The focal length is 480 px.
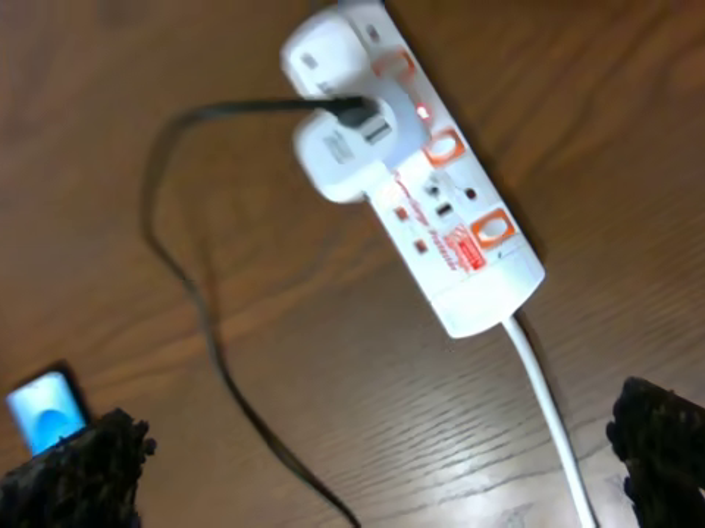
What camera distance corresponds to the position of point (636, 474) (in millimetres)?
86

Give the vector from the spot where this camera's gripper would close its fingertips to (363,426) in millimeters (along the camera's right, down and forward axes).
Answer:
(7, 78, 235)

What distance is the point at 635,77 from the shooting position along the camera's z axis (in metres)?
0.258

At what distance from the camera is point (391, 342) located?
316mm

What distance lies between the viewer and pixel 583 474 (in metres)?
0.288

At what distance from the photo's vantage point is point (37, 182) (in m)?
0.396

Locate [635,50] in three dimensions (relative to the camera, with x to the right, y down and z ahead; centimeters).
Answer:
(15.5, -11.7, 25.6)

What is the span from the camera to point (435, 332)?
1.005 feet

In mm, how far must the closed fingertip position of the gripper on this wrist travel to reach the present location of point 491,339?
219

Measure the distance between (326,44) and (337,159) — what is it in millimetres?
76

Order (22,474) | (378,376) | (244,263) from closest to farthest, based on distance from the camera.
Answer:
(22,474) < (378,376) < (244,263)

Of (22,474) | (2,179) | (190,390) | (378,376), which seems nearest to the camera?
(22,474)

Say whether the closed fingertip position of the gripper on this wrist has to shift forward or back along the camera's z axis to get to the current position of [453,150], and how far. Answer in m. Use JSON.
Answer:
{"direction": "forward", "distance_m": 0.174}

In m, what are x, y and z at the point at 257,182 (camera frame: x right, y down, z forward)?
(-0.066, -0.057, 0.334)

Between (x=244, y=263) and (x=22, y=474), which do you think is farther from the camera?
(x=244, y=263)

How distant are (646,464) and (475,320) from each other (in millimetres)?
192

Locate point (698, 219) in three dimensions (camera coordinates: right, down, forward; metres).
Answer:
(0.189, -0.024, 0.256)

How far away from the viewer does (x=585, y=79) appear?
265 millimetres

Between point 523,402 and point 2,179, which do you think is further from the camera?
point 2,179

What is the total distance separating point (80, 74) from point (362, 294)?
282 mm

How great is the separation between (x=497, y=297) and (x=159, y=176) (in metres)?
0.259

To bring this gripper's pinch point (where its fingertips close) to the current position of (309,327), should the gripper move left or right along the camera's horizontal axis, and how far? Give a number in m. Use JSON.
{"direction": "left", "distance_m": 0.031}

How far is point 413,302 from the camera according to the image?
30.9 centimetres

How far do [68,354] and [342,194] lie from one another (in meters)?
0.301

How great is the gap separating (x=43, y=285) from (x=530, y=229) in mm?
393

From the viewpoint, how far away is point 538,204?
0.919 ft

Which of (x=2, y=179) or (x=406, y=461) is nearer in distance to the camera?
(x=406, y=461)
